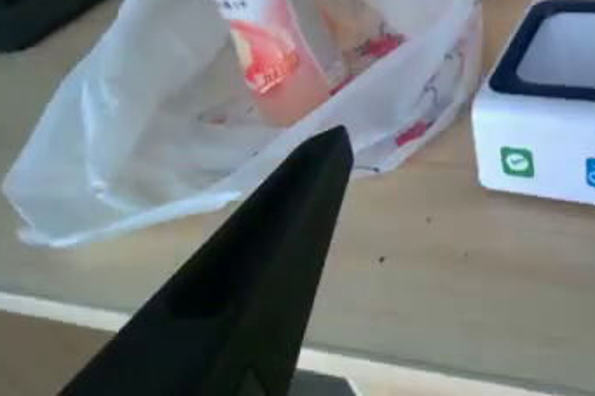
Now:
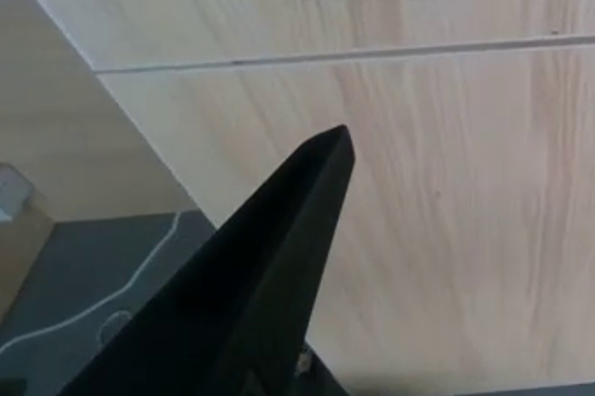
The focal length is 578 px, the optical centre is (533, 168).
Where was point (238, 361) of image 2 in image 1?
on the gripper
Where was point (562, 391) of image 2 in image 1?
out of view
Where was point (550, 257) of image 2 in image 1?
out of view
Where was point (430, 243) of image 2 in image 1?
out of view
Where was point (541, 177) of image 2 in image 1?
out of view
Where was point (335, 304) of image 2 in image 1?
out of view
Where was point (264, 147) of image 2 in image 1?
out of view
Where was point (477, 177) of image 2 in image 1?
out of view
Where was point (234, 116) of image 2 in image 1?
out of view
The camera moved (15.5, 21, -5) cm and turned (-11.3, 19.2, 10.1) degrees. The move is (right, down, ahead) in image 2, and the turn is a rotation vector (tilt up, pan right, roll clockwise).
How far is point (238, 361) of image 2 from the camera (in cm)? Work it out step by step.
Match in image 1: it moves with the camera, so can't triangulate
Depth ≈ 7.2 cm
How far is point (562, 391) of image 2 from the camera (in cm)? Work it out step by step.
Match in image 1: out of view, so can't triangulate
Depth ≈ 102.0 cm
